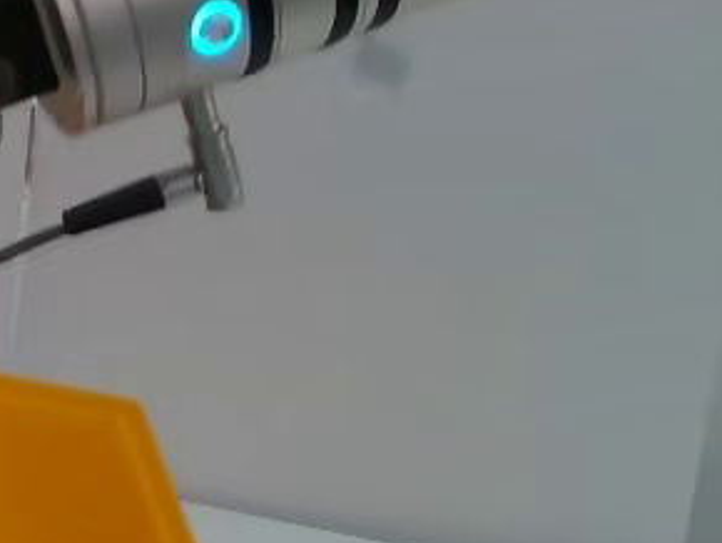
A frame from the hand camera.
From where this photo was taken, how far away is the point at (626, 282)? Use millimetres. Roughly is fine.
810 mm

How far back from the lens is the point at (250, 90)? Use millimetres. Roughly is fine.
850 mm

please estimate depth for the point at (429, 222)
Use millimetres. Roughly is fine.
831 mm

